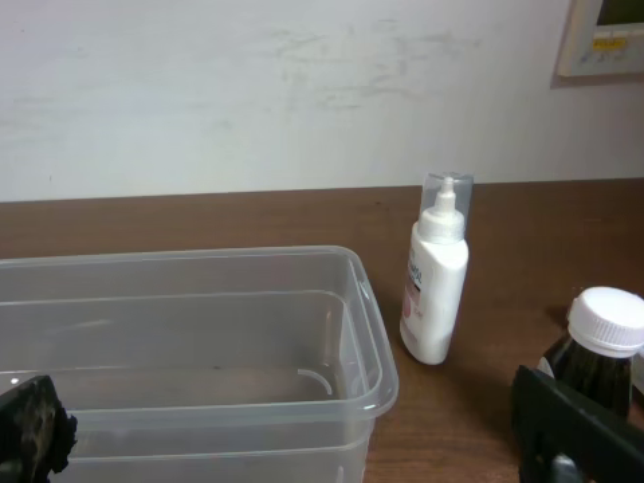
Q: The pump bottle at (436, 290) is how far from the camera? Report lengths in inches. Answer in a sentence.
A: The range from the camera to the pump bottle at (436, 290) is 11 inches.
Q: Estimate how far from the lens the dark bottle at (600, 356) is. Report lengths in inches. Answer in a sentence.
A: In this image, the depth of the dark bottle at (600, 356) is roughly 8 inches.
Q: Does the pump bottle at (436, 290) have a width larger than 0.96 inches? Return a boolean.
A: true
